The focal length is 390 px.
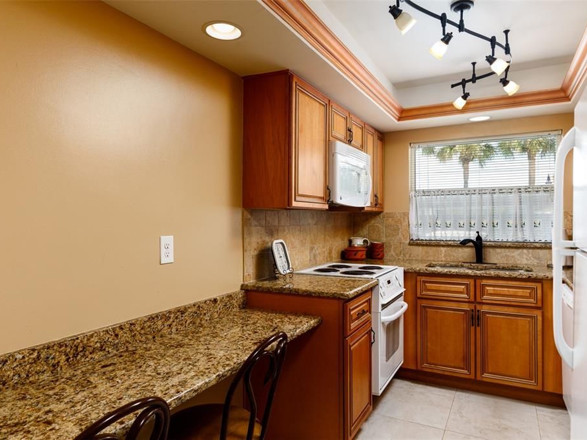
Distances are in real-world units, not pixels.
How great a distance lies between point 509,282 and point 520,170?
42.0 inches

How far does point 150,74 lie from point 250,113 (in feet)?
2.26

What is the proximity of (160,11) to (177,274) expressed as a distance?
1149mm

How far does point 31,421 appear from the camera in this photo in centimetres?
101

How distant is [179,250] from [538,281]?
2496 mm

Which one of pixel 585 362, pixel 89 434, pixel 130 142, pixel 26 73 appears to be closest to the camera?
pixel 89 434

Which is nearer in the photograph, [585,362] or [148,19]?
[585,362]

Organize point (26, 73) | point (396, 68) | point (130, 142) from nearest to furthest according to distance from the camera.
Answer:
point (26, 73)
point (130, 142)
point (396, 68)

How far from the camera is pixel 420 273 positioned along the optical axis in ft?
10.2

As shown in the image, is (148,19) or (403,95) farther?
(403,95)

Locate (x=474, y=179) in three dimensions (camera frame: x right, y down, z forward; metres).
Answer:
(1.63, -0.36, 3.50)

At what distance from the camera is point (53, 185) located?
1357 mm

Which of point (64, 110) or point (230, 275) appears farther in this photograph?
point (230, 275)

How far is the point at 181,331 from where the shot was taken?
6.01ft

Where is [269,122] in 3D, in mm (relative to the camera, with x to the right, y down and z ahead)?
(-139, -563, 2260)

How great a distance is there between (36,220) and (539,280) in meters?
3.04

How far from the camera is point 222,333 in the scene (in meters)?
1.79

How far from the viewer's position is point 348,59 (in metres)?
2.32

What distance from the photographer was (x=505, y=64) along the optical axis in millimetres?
2220

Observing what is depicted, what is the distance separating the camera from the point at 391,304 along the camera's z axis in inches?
108

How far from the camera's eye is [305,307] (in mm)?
2170

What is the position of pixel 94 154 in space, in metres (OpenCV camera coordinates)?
(-0.76, -0.25, 1.49)

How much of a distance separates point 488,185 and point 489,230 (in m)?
0.40
